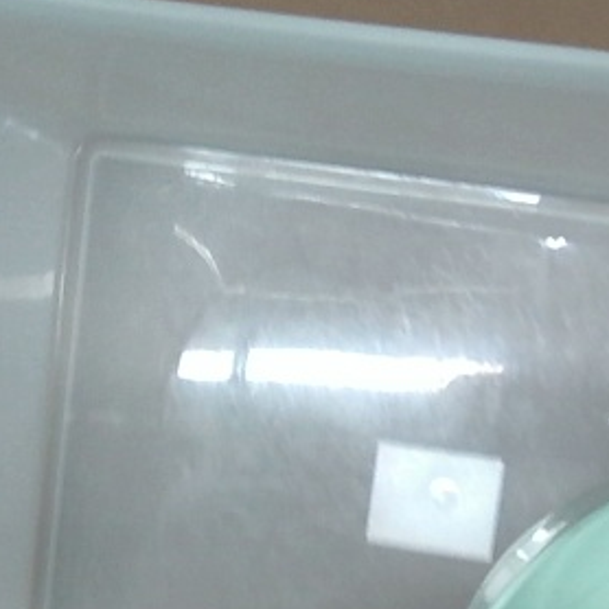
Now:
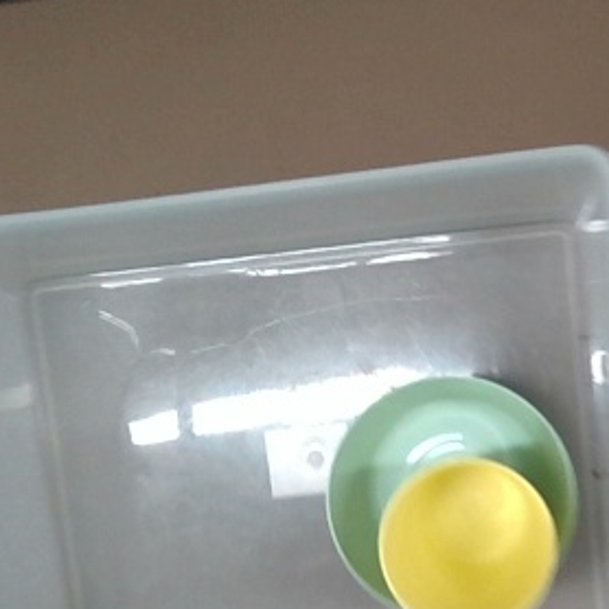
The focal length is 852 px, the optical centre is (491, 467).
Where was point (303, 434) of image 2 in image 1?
[434, 460]
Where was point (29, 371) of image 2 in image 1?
[59, 263]
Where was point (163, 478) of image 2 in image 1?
[213, 471]
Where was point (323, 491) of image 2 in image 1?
[442, 549]
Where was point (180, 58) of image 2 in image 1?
out of view
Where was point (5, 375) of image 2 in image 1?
[20, 263]
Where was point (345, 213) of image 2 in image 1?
out of view
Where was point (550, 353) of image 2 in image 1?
out of view
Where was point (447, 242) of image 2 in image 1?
out of view
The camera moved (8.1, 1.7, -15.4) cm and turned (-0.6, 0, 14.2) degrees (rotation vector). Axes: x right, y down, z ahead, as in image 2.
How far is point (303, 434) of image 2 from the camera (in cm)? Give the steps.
Same point in image 1: (434, 460)
Lens distortion: small
With the camera's turn undone = (434, 460) rotated by (0.6, 0, -14.2) degrees = (433, 465)
Disparity in x = 433 - 303 = 130 px
Pixels from centre = 433 - 491 = -58 px
Depth = (focal length * move right - pixels from centre * move ahead) / disparity = (852 * 8.1 - (-58) * (-15.4)) / 130 = (6901.2 - 893.2) / 130 = 6008 / 130 = 46.2 cm
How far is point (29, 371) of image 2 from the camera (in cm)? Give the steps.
Same point in image 1: (59, 263)
Lens distortion: small
With the camera's turn undone = (59, 263) rotated by (0.6, 0, -14.2) degrees = (20, 366)
Disparity in x = 20 - 29 = -9 px, too small to triangulate
Depth by eye: about 45.6 cm
